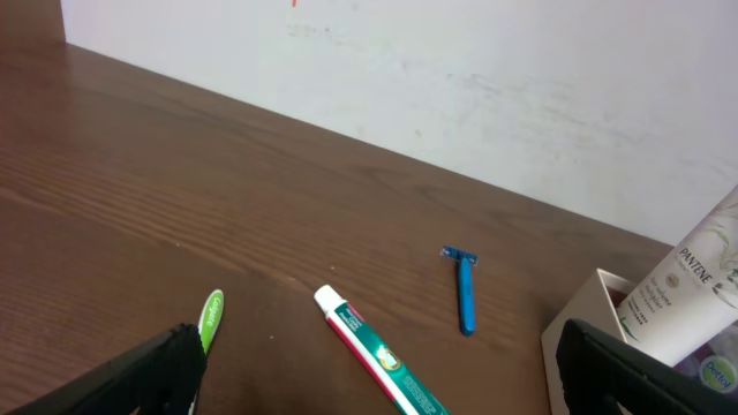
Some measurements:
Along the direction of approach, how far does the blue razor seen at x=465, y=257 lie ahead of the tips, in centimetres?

26.9 cm

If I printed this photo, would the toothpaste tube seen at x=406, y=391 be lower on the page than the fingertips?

yes

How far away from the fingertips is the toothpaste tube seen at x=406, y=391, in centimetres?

18.3 cm

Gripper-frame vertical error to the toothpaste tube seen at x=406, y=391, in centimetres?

down 15.0 cm

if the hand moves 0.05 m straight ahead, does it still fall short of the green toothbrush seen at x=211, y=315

yes

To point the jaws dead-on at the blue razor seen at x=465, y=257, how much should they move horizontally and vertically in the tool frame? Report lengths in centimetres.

right 10.0 cm, down 15.3 cm

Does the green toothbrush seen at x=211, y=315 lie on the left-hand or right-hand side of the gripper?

left

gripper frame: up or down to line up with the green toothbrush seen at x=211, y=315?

down

